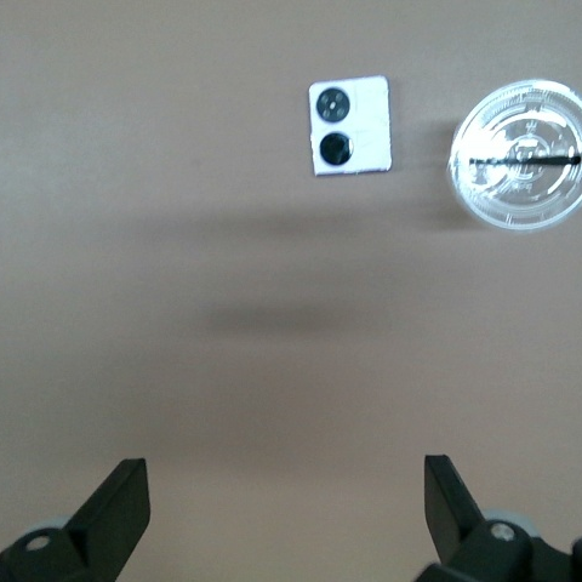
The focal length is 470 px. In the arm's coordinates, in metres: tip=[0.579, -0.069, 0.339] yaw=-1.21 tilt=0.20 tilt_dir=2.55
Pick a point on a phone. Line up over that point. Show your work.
Phone: at (351, 126)
Spot straight below the gripper: (357, 276)
Gap right in the image ≈ -0.007 m
Gap up in the image ≈ 0.147 m
Image right, in the arm's axes = (cos(yaw), sin(yaw)) = (cos(-1.21), sin(-1.21)) = (0.353, -0.936)
Image up, in the arm's axes = (-sin(yaw), cos(yaw)) = (0.936, 0.353)
Move = gap right * image right + gap up * image up = -0.007 * (0.353, -0.936) + 0.147 * (0.936, 0.353) = (0.135, 0.058) m
Goal = tip + move = (0.579, -0.069) + (0.135, 0.058) = (0.714, -0.011) m
Distance to move = sqrt(0.135^2 + 0.058^2) = 0.147 m
Lined up before the move (within 0.02 m)? 0.147 >= 0.02, so no
